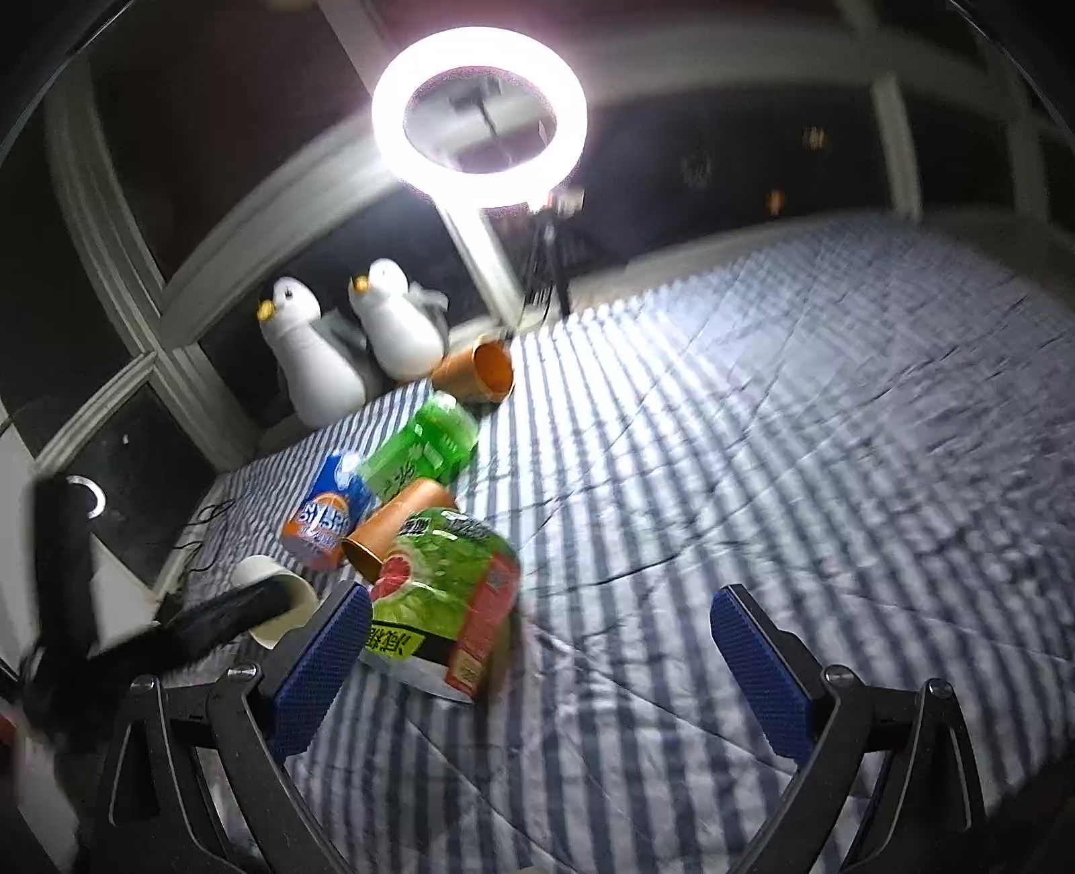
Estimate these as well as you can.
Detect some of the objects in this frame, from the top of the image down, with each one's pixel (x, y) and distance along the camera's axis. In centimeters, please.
1. penguin plush toy: [408, 344], 62.6 cm
2. orange cup: [483, 371], 48.7 cm
3. penguin plush toy: [325, 384], 63.0 cm
4. green bottle: [439, 440], 39.3 cm
5. blue and orange can: [338, 497], 39.2 cm
6. orange cup: [367, 546], 27.3 cm
7. green snack bag: [444, 593], 21.2 cm

